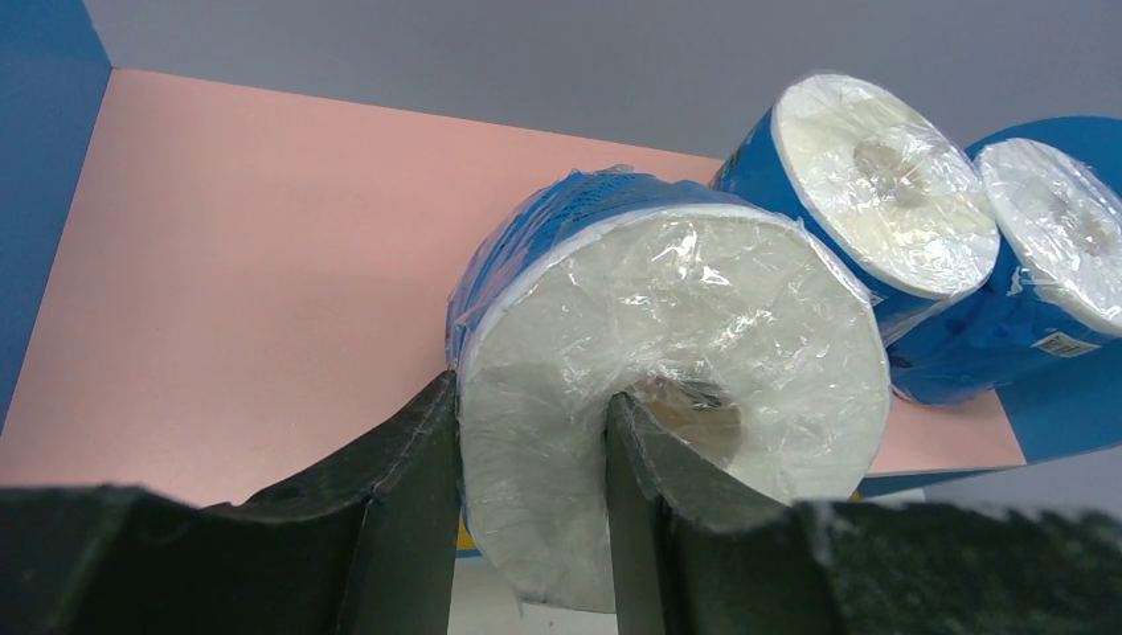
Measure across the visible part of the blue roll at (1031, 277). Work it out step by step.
Real size: about 12.2 cm
Endpoints: (986, 389), (1078, 162)
Size in pixels = sqrt((1078 - 986)^2 + (389 - 162)^2) = 245 px
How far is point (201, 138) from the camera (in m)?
0.256
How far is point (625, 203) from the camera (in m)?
0.127
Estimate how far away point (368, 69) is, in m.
0.496
